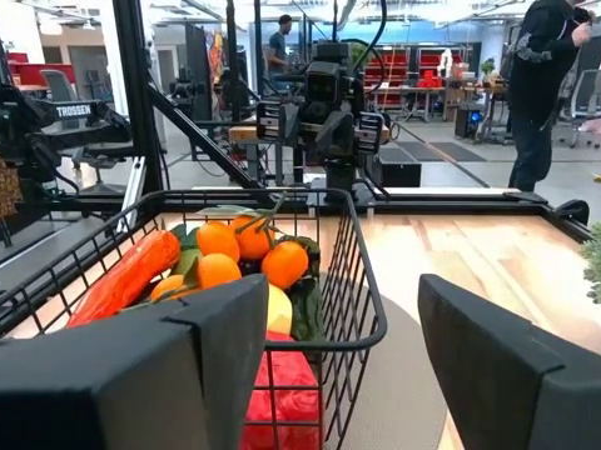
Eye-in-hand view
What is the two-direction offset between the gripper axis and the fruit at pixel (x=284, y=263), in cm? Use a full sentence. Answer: It's 3.3 centimeters left and 10.3 centimeters down in the gripper's frame.
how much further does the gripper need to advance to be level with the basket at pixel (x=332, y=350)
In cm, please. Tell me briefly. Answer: Approx. 6.4 centimeters.
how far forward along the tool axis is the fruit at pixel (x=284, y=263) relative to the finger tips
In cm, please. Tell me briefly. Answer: That'd be 22.9 centimeters.
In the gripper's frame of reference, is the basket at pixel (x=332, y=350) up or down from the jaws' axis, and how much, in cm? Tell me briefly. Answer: You'd move 6.8 centimeters down.
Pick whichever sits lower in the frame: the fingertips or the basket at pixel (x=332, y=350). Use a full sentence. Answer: The basket at pixel (x=332, y=350) is lower in the frame.
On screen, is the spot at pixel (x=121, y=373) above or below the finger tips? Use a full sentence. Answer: In the photo, the spot at pixel (x=121, y=373) is below the finger tips.
